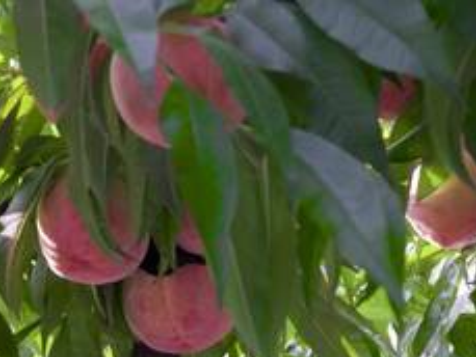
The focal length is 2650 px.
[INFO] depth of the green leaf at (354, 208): 1.34 m
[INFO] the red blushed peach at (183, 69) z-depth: 1.41 m
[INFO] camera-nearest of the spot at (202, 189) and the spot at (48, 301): The spot at (202, 189)
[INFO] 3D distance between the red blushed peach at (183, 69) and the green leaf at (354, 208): 0.13 m
